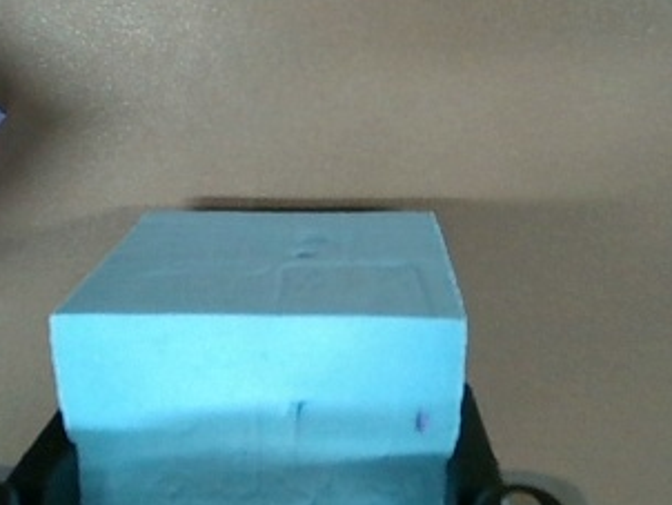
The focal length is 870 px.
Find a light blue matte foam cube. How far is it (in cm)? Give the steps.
Position in the image: (261, 368)
Edge pixels: (67, 431), (457, 431)
Size in the image = 457 − 67 = 390 px
Real size ≈ 5.9 cm
Depth = focal length × real size / size in the image = 870 × 5.9 / 390 = 13.2 cm
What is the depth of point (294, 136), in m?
0.19
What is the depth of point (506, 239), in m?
0.19
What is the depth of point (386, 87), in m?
0.19
